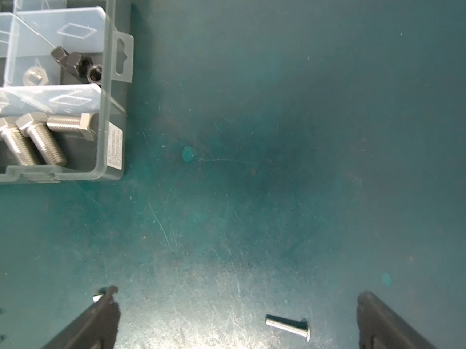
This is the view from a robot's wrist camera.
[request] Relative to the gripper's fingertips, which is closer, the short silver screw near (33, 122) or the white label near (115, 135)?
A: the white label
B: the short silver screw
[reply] A
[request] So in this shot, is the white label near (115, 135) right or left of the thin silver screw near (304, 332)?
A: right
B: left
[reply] B
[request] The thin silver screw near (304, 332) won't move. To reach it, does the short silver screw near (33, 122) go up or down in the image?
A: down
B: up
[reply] A
